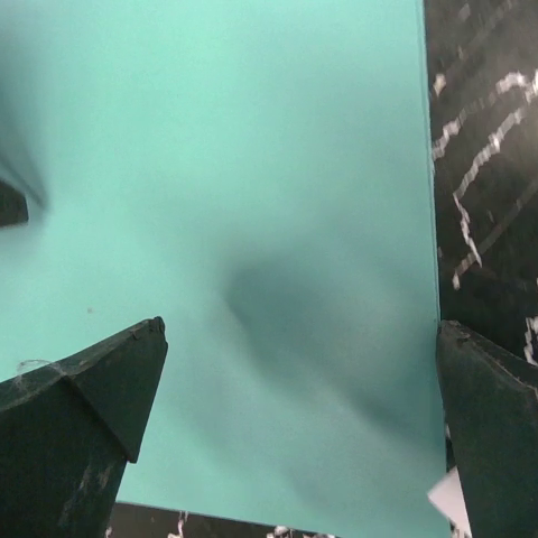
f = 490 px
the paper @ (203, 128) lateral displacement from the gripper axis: Left 3 cm
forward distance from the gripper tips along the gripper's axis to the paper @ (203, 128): 7 cm
